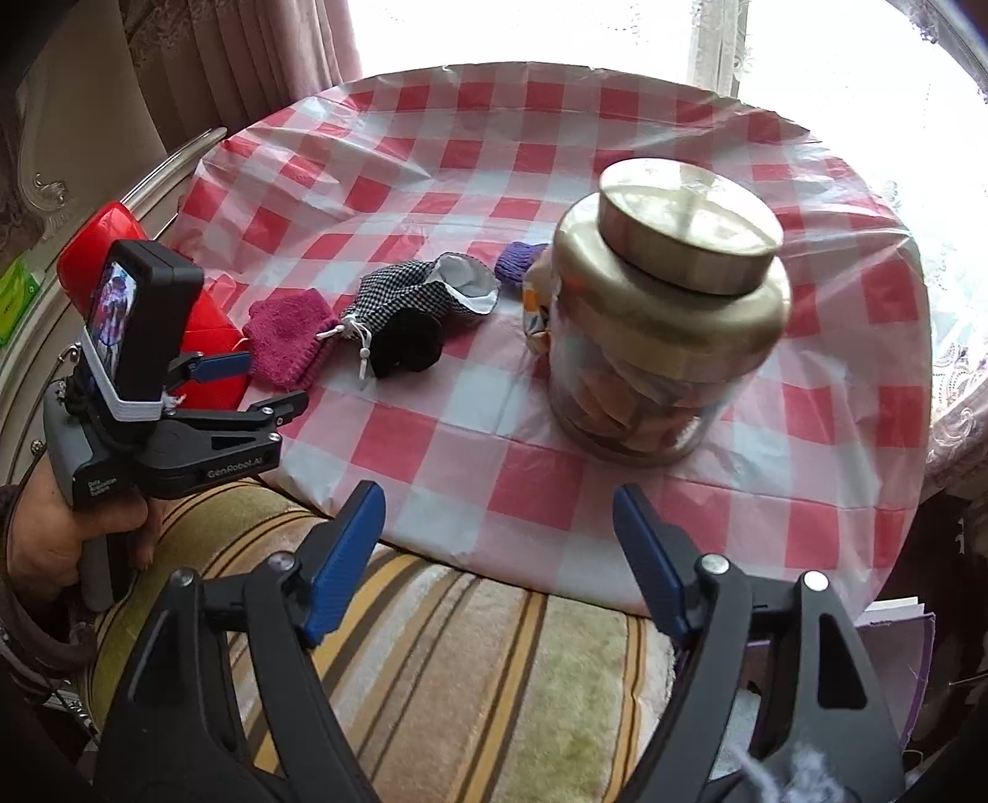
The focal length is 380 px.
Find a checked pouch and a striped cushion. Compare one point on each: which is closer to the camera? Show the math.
Checked pouch: pixel (396, 316), depth ≈ 28.4 cm
Striped cushion: pixel (464, 687), depth ≈ 13.1 cm
Compare the depths: 13.1 < 28.4
Closer to the camera: striped cushion
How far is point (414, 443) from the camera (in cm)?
27.2
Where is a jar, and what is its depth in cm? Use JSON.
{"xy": [656, 338], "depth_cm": 15.2}
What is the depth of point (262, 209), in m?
0.41
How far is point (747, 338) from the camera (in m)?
0.14
